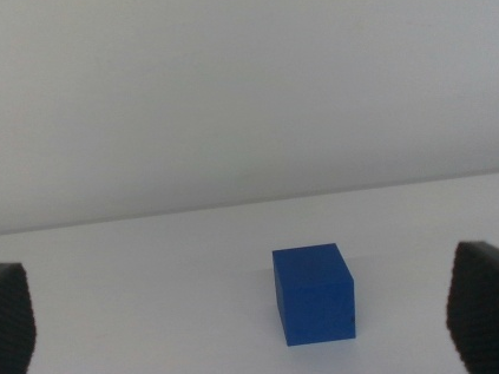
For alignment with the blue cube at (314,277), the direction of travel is right.
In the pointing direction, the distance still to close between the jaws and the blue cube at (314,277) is 8.6 inches.
